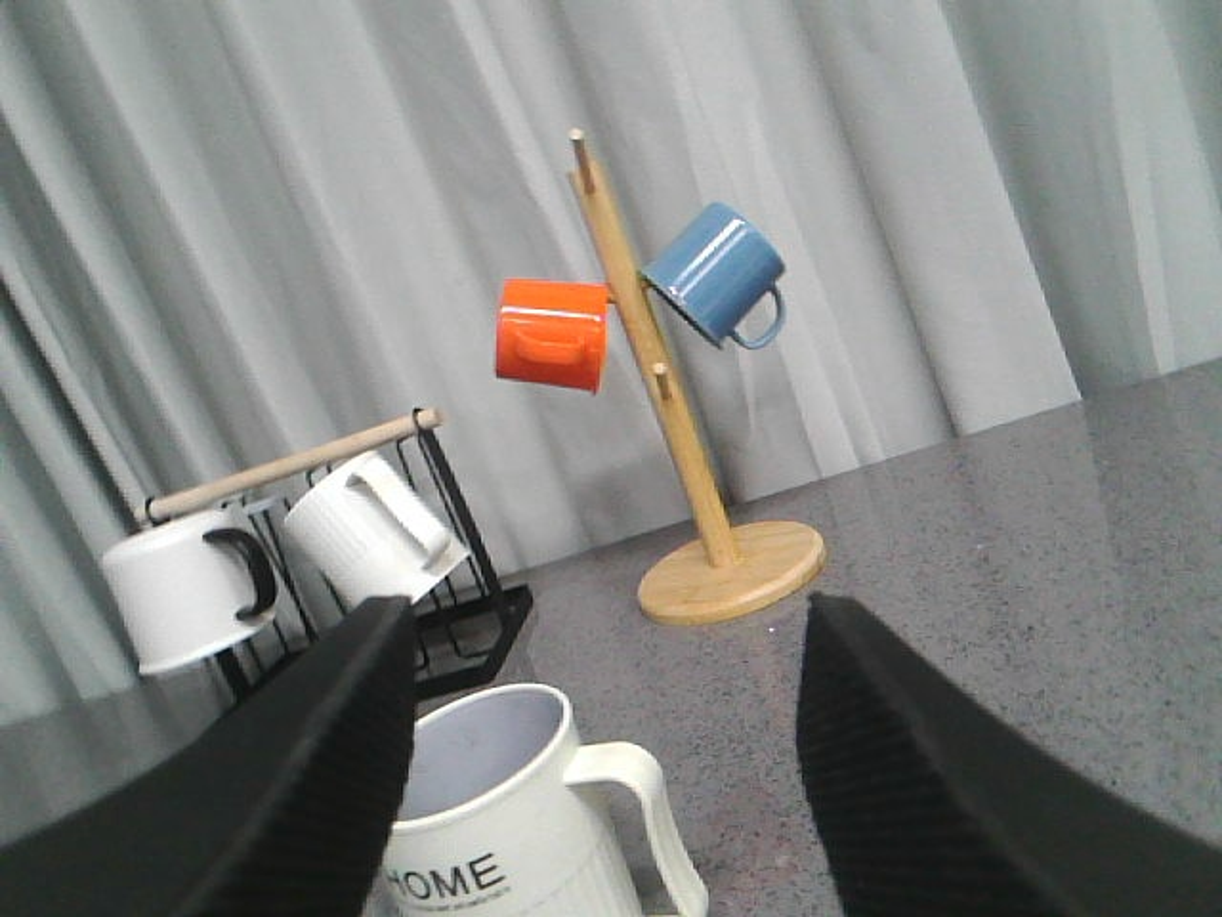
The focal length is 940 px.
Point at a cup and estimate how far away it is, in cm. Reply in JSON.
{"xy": [718, 268], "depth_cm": 59.1}
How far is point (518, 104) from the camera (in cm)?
74.8
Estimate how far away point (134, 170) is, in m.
0.792
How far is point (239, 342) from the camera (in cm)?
82.6
